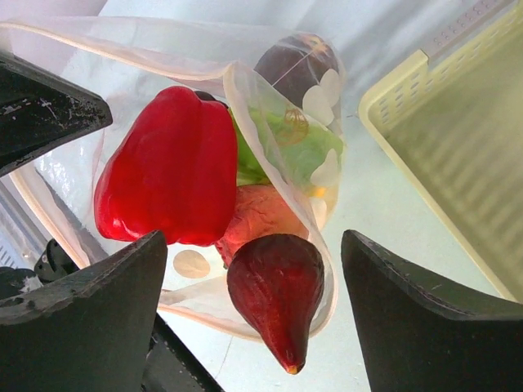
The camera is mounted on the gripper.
Operator: To drag the red pepper located at column 166, row 183 toward the centre of the photo, which way should it be pulled, left or right?
Robot: right
Operator: If I poke the bag located at column 142, row 55 on its left side, will it slide toward the centre of the photo?
Robot: yes
Operator: Suppose a toy car drives from the bag located at column 142, row 55 straight to the photo's right side. Does it have to cross the middle of the photo?
Robot: yes
